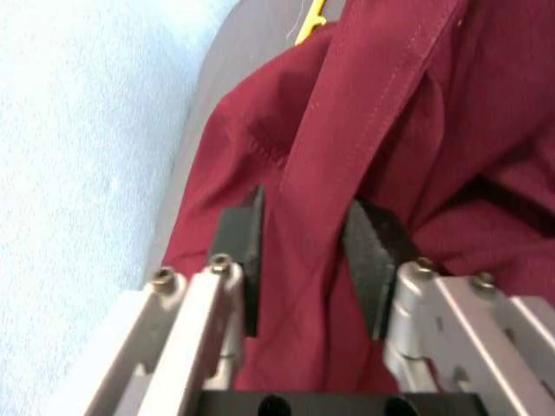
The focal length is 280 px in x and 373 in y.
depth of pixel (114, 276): 34.3 cm
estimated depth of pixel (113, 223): 35.3 cm
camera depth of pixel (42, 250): 29.0 cm
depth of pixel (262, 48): 40.7 cm
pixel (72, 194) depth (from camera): 32.1 cm
